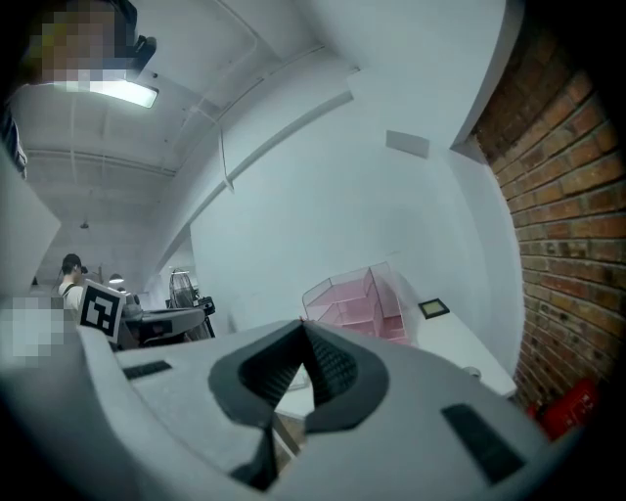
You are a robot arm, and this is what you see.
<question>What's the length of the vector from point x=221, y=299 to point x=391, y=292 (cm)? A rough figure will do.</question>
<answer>It's about 149 centimeters.</answer>
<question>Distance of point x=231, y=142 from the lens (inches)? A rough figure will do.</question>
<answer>Approximately 45 inches.</answer>
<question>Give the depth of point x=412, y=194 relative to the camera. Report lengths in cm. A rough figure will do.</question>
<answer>About 62 centimeters from the camera.</answer>
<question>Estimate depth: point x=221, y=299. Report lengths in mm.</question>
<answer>1332 millimeters or so.</answer>
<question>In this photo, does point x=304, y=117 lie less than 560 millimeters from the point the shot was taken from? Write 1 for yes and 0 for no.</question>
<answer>0</answer>
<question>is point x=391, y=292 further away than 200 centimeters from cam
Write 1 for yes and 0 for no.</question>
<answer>0</answer>
